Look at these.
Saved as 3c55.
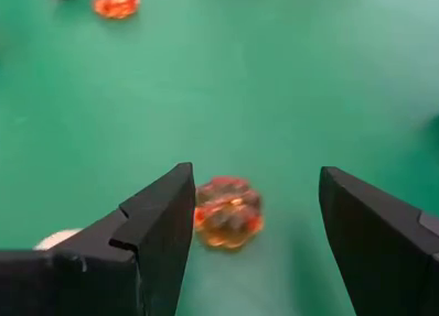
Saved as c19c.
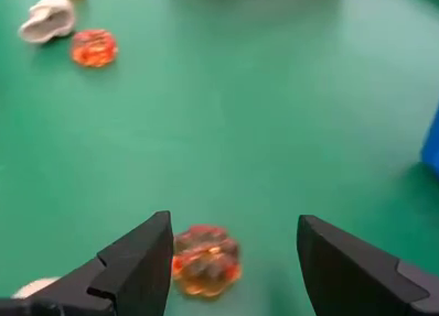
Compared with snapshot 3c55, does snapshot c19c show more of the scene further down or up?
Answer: Up
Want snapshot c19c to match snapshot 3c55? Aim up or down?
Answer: Down
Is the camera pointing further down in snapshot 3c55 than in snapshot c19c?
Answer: Yes
